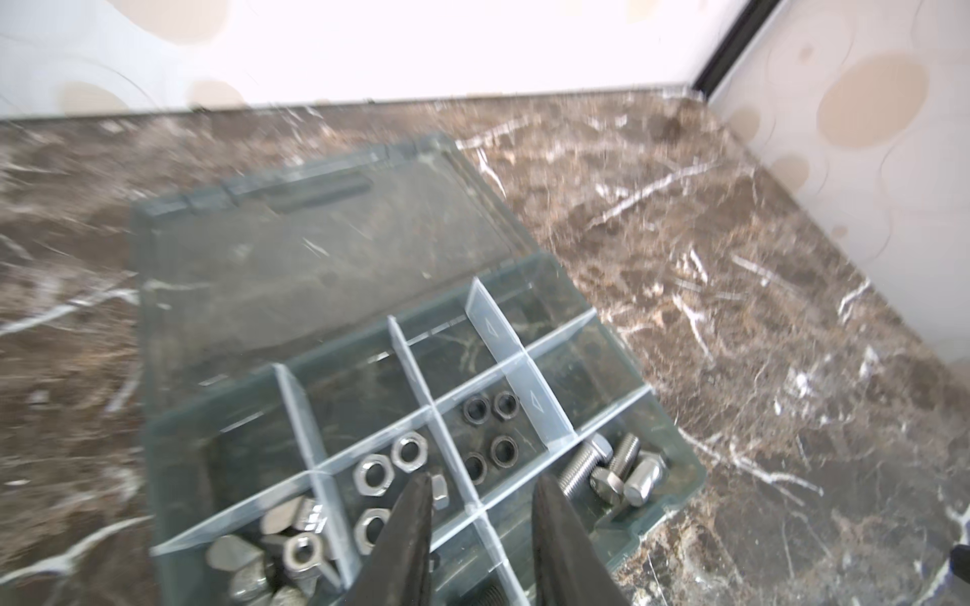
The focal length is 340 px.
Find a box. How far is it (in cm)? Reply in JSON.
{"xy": [685, 472], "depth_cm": 24.3}
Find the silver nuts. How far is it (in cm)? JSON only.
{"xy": [370, 475], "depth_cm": 23.3}
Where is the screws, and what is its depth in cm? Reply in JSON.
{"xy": [582, 467], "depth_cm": 25.0}
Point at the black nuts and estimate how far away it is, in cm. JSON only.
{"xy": [505, 405], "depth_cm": 27.7}
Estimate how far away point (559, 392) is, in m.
0.291
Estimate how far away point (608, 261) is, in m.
0.370
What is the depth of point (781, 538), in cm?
26.9
